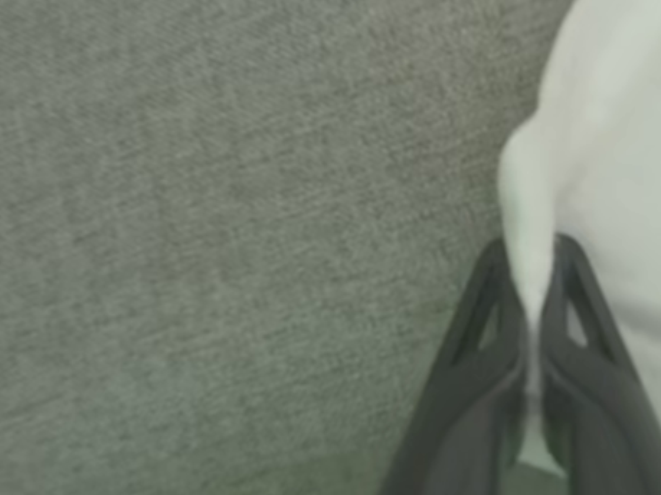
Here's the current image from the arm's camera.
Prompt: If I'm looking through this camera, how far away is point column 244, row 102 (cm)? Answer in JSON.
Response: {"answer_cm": 10.6}

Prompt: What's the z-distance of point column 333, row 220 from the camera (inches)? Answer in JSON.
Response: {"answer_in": 4.0}

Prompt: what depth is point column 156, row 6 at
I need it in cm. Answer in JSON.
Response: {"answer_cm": 11.2}

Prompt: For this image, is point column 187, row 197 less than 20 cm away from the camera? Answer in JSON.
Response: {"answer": true}

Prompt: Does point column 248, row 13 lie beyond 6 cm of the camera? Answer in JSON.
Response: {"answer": true}

